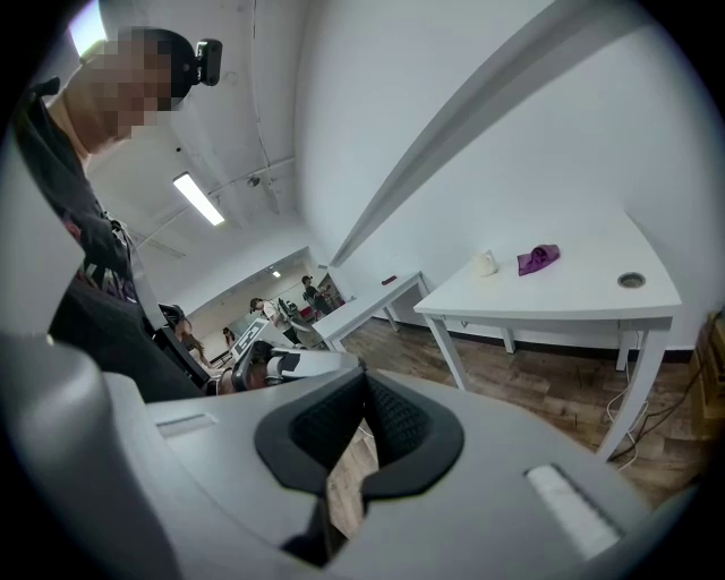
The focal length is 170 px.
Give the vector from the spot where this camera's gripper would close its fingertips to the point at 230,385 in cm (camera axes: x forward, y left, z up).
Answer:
(4.3, 15.1, -6.3)

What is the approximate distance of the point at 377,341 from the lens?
7.799ft

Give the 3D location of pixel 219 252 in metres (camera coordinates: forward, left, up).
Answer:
(2.843, 3.035, 0.698)

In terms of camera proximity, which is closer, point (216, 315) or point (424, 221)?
point (424, 221)

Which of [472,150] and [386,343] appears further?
[386,343]

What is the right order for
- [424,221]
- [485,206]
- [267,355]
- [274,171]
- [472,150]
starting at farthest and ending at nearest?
[274,171] > [424,221] > [485,206] > [472,150] > [267,355]

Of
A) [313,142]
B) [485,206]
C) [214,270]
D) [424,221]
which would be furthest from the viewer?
[214,270]

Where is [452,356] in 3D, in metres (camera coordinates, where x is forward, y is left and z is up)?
(0.717, -0.404, -0.331)

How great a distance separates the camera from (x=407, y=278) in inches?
59.22

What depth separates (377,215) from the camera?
1574 millimetres

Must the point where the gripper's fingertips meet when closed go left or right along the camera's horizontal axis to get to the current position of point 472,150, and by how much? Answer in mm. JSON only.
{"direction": "right", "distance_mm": 530}

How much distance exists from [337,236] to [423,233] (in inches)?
55.33

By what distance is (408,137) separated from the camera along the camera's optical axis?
72.6cm

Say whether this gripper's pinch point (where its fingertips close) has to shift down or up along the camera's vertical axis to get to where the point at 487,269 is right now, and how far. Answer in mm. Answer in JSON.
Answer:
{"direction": "up", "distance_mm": 117}

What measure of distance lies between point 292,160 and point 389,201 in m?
1.88

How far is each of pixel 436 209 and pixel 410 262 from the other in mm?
599

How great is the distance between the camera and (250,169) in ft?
6.26

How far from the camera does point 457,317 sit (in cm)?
54.3

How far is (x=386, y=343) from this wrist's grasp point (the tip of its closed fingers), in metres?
2.21

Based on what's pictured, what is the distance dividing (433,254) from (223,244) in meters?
3.89

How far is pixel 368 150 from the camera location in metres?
1.00

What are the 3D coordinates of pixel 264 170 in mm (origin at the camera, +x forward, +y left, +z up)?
(1953, 1458, 1654)

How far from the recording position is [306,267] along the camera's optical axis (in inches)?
175.11

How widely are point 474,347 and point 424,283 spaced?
69.2cm

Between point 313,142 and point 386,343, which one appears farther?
point 386,343

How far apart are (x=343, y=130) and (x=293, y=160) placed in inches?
59.51

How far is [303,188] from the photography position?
247.4cm
